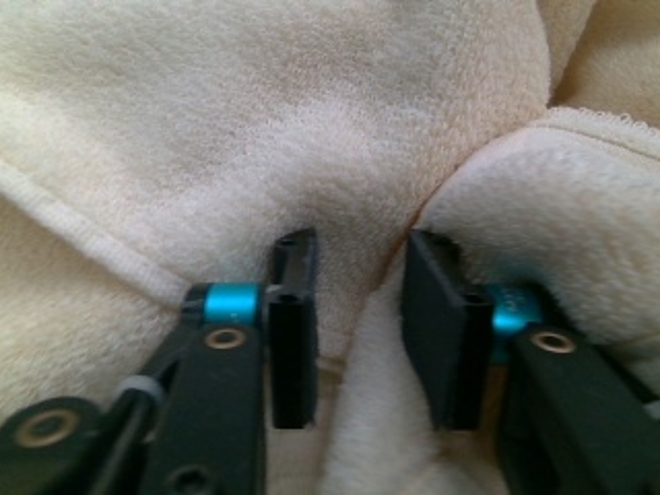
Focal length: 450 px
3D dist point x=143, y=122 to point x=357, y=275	5.7 cm
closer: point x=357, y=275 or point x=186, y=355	point x=186, y=355
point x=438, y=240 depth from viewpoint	9.4 cm
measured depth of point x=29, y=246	8.8 cm
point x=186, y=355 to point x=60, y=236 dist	4.2 cm
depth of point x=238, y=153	9.7 cm
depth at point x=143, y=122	9.6 cm
